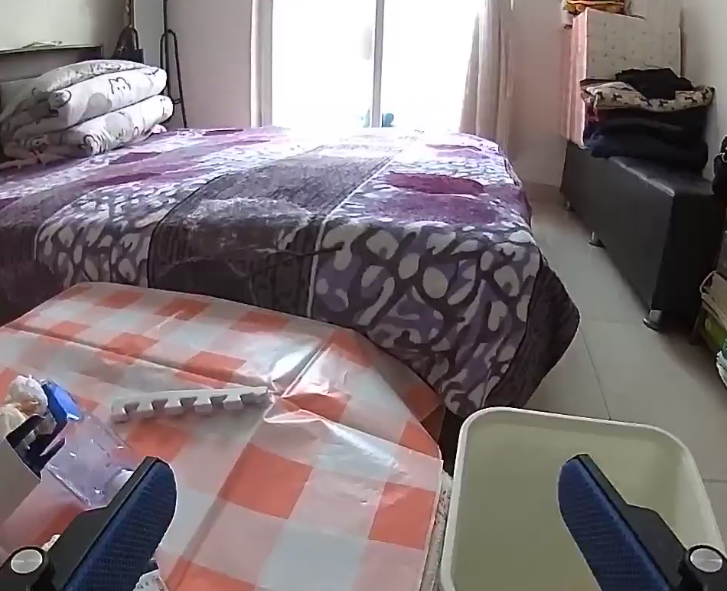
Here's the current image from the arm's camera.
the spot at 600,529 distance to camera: 80 millimeters.
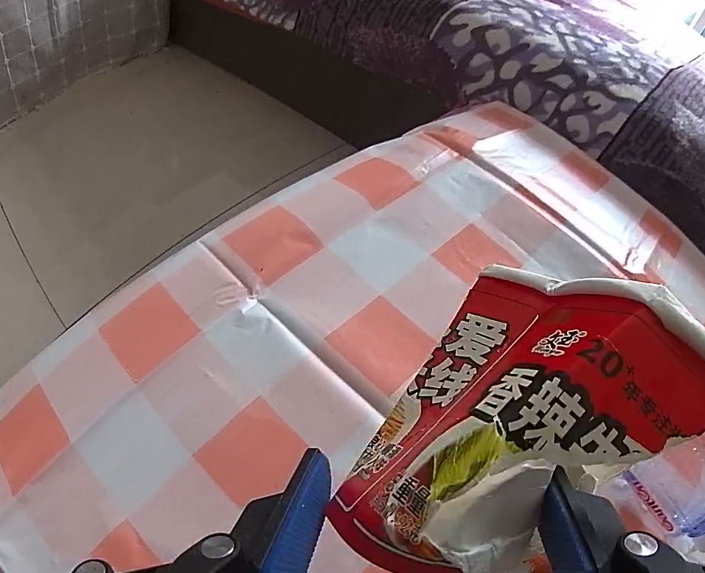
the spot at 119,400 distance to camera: 252 millimeters.
